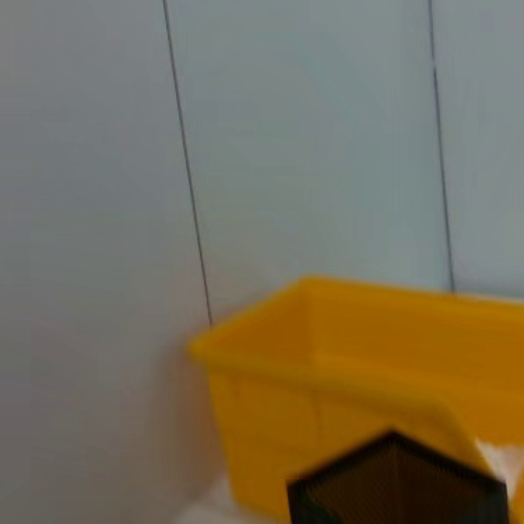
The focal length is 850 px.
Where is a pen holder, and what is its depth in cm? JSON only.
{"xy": [390, 488], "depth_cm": 43.8}
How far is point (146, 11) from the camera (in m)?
0.55
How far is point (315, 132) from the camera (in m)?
0.71
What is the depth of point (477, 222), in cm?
88.3
